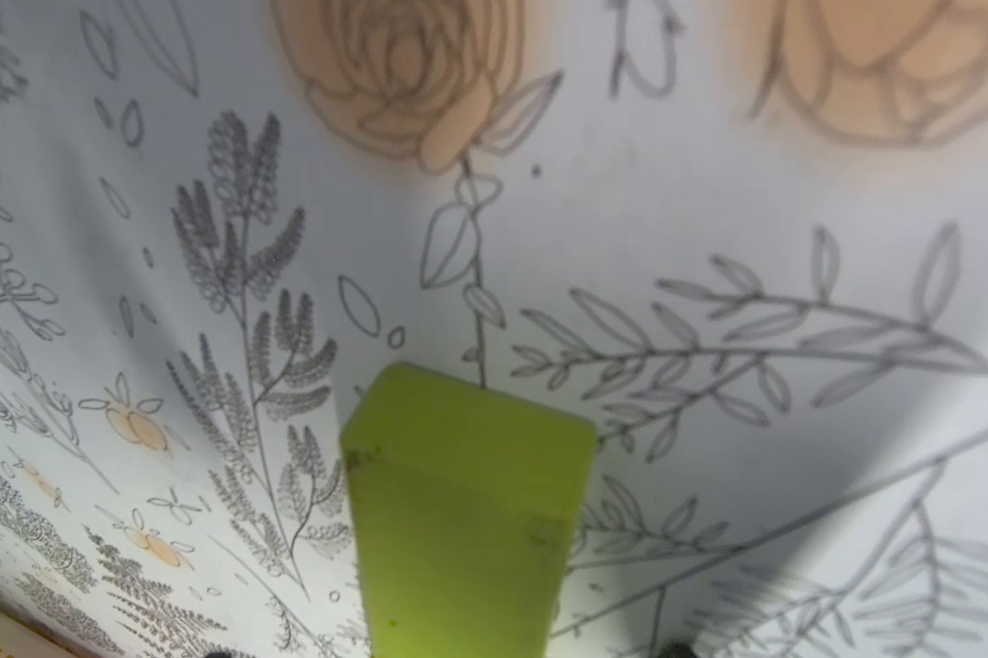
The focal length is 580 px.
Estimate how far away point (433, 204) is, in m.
0.07
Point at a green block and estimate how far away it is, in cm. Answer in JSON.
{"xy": [465, 461], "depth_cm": 7.0}
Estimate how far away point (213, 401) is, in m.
0.11
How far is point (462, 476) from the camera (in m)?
0.07
